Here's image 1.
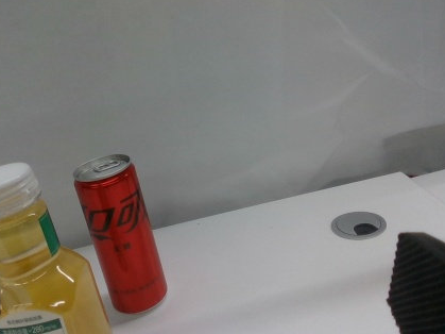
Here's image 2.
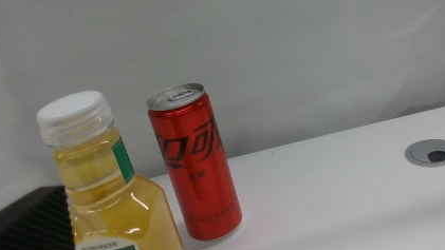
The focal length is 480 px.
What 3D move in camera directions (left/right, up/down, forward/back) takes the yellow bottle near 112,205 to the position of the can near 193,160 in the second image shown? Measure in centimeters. 3.3 centimeters right, 0.6 centimeters up, 14.0 centimeters forward
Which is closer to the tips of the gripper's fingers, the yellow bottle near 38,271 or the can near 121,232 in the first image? the yellow bottle
